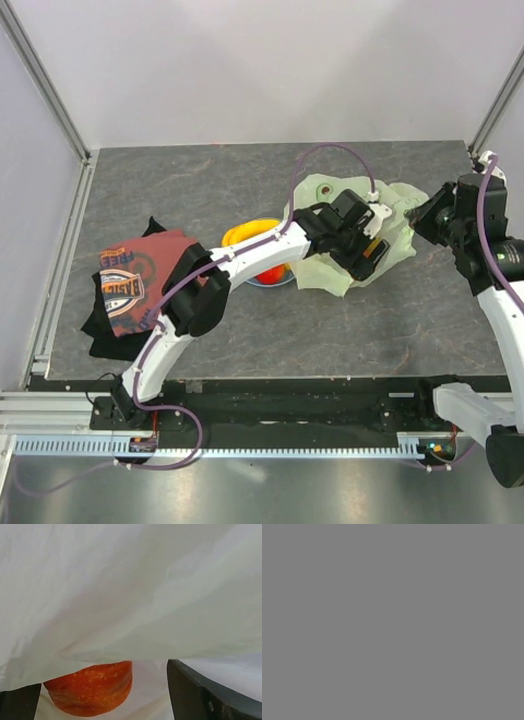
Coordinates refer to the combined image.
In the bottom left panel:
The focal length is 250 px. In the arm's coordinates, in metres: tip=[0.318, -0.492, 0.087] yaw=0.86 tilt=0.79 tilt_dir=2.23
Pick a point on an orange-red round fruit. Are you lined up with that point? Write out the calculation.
Orange-red round fruit: at (91, 687)
Spot straight below the gripper: (104, 665)
Offset right in the image ≈ -0.008 m
Offset up in the image ≈ -0.011 m
Image right, in the arm's axes = (cos(yaw), sin(yaw)) = (cos(0.86), sin(0.86)) = (0.652, 0.758)
Image up, in the arm's axes = (-sin(yaw), cos(yaw)) = (-0.758, 0.652)
Move = offset right · image right + offset up · image up = -0.008 · (0.652, 0.758) + (-0.011) · (-0.758, 0.652) = (0.003, -0.013) m
Target = tip + move = (0.318, -0.492) + (0.003, -0.013) = (0.321, -0.505) m
Distance to move = √(0.003² + (-0.013)²) = 0.013 m
Lined up (within 0.02 m)? 0.013 < 0.02, so yes
